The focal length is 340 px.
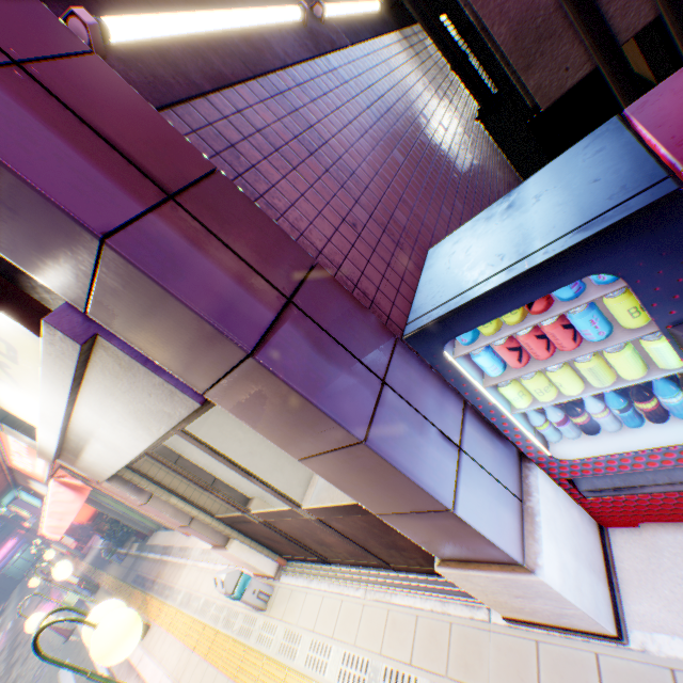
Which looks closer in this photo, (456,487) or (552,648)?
(456,487)

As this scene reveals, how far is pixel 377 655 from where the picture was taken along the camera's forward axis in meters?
2.96

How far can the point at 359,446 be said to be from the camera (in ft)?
4.80

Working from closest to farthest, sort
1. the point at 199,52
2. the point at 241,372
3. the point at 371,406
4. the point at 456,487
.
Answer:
1. the point at 241,372
2. the point at 371,406
3. the point at 456,487
4. the point at 199,52

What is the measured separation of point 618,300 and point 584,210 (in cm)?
42

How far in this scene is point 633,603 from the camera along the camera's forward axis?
6.61 ft

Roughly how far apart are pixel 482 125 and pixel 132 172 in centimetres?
629

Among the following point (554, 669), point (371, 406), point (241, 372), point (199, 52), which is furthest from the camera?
point (554, 669)

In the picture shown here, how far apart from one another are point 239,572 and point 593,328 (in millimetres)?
4872

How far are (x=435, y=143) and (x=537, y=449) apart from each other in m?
3.63

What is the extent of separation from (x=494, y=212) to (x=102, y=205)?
5.98 feet

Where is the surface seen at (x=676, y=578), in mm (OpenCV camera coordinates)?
(1912, 1357, 1951)

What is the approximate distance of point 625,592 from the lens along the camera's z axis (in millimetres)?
2066

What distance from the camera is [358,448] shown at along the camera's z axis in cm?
148

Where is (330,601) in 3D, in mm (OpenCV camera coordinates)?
(-123, 2852, 3748)

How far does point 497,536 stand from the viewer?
5.63 ft

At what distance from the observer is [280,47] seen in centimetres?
252

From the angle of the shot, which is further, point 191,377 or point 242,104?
point 242,104

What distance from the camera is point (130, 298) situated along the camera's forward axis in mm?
1254

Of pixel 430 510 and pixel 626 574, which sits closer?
pixel 430 510

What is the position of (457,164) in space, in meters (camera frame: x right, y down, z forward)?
(1.44, -2.20, 4.26)

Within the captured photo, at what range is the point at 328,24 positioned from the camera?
3.33 meters

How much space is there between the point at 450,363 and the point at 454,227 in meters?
2.08
